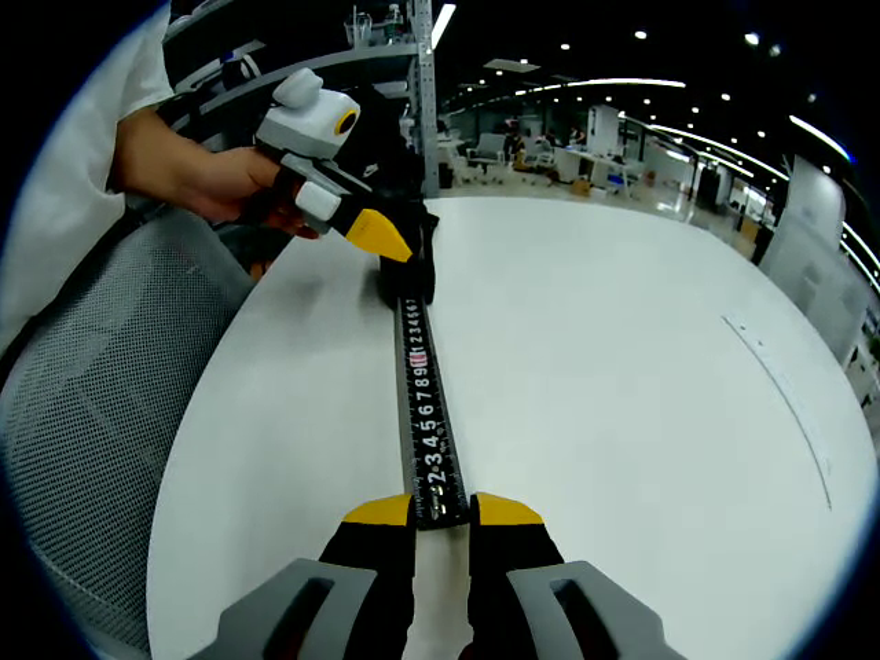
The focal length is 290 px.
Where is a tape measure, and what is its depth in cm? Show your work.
Position in the image: (426, 429)
Endpoints: (402, 417), (445, 408)
Size in pixels = √((445 - 402)² + (417 - 408)²) = 44 px
Real size ≈ 2.4 cm
Depth = focal length · real size / size in pixels = 290 · 2.4 / 44 = 15.8 cm
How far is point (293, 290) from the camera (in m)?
0.295
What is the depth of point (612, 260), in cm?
32.7
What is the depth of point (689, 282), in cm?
29.5
